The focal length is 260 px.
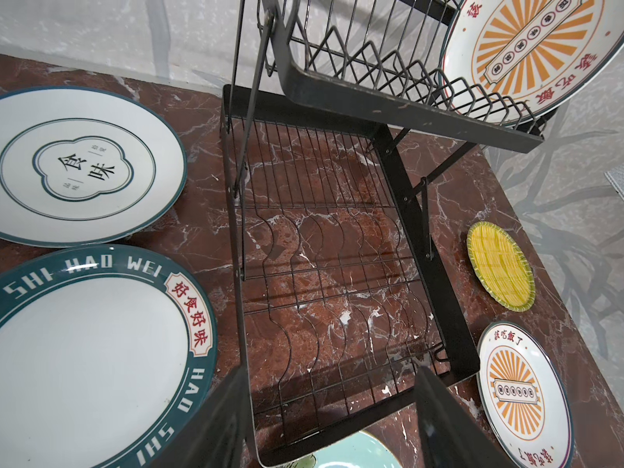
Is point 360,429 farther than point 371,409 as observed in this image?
No

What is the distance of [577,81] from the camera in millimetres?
204

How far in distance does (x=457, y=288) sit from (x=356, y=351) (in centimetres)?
24.1

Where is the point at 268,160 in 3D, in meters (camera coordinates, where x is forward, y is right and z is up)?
(0.428, -0.068, 0.110)

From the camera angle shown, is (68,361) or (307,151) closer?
(68,361)

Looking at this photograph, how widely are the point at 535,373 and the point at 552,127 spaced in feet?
1.827

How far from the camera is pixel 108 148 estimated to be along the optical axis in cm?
34.3

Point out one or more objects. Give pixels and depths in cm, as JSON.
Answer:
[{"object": "lettered-rim plate", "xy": [75, 357], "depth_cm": 25.1}, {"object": "ringed-emblem plate", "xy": [71, 166], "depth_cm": 32.0}]

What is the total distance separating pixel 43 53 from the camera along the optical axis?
1.259 feet

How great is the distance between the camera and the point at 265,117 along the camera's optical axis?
422 mm

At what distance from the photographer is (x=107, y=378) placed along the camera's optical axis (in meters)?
0.252

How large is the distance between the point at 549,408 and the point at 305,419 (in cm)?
42.3

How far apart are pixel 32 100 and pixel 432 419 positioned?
18.43 inches

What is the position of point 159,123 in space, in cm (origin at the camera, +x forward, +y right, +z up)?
(36.2, -19.7, 13.6)

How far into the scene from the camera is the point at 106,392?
24.8 centimetres

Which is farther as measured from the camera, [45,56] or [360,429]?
[45,56]

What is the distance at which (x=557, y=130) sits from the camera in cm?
59.7

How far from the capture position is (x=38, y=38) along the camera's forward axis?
0.380 m
